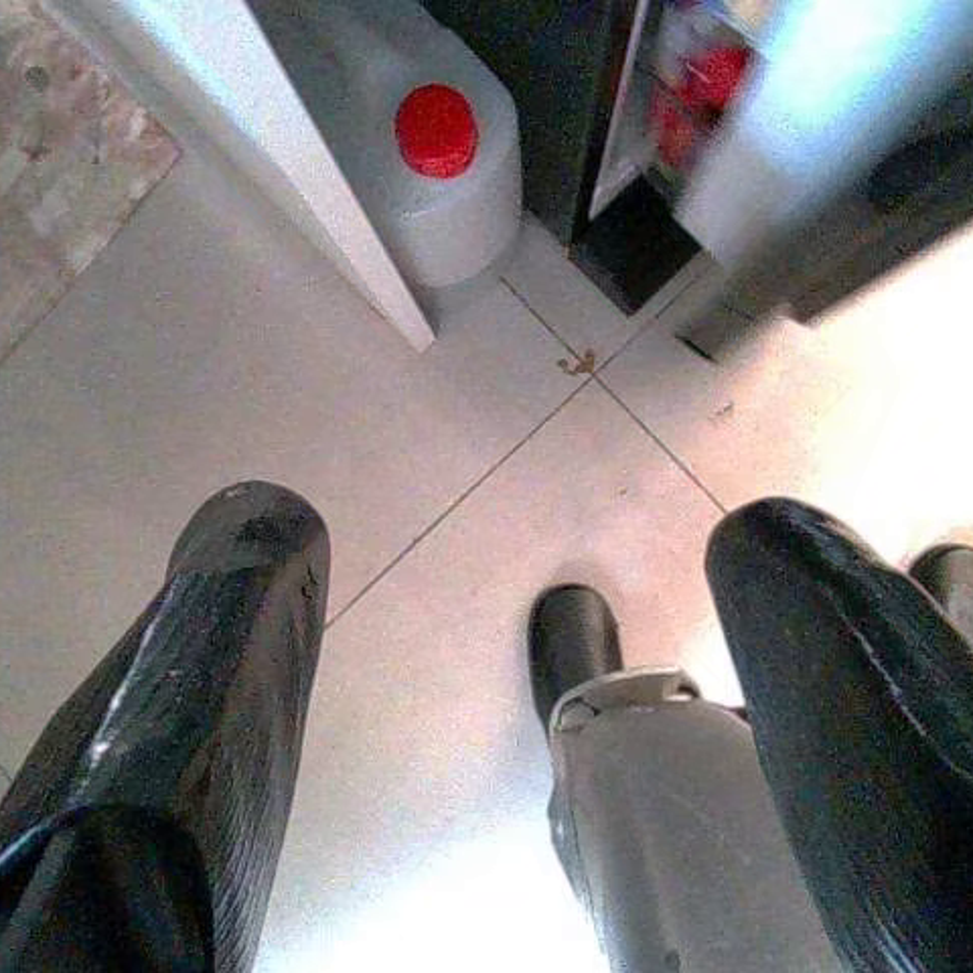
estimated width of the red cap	0.04m.
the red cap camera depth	0.45m.
